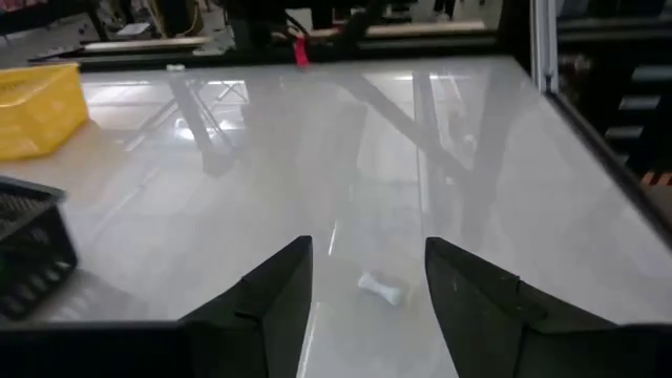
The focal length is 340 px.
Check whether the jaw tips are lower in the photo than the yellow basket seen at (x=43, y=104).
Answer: Yes.
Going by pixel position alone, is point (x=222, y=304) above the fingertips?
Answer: No.
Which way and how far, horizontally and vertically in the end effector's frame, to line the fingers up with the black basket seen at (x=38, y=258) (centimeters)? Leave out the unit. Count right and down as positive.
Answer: -17.3, 4.1
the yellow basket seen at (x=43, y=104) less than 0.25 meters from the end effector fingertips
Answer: No.
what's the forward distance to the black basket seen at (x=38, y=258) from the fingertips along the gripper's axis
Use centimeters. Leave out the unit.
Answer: 6.2
